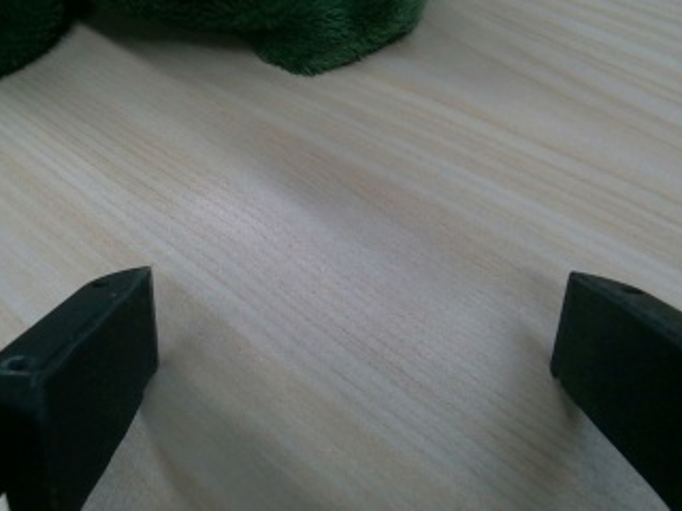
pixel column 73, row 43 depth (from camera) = 0.14 m
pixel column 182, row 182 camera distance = 0.12 m
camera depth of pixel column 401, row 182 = 0.13 m
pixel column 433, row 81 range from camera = 0.14 m
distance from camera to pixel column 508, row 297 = 0.11 m
